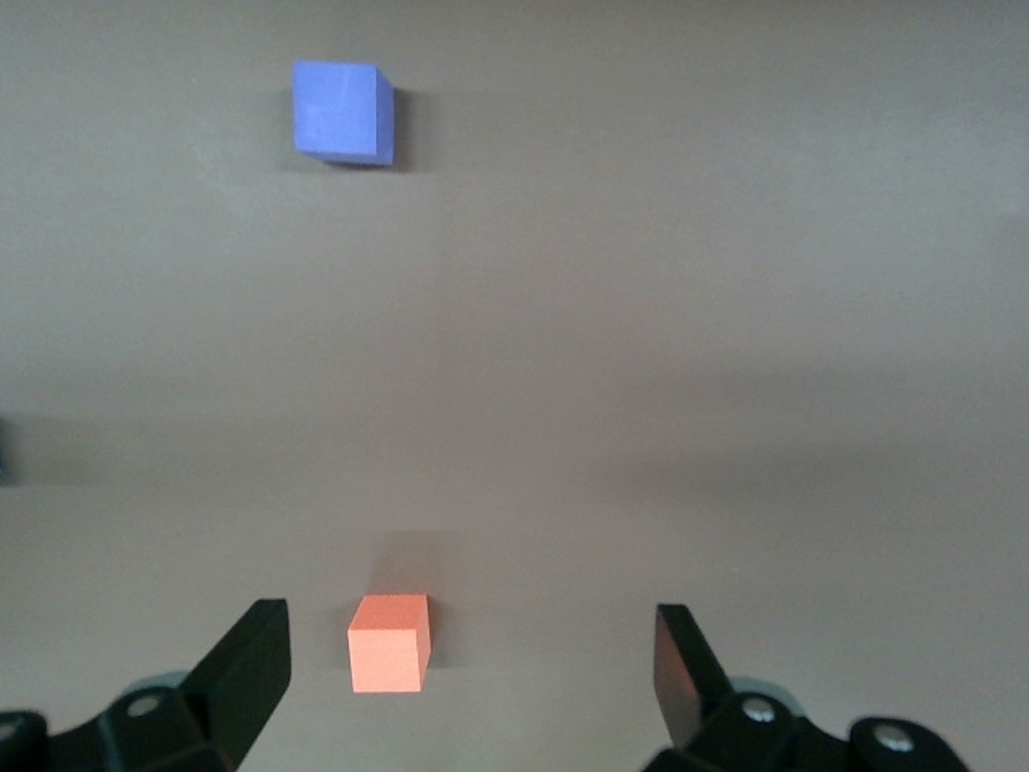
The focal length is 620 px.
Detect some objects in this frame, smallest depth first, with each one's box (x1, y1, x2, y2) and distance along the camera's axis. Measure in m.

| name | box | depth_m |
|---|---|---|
| blue cube | [293, 61, 394, 166] | 0.444 |
| orange cube | [347, 595, 431, 693] | 0.544 |

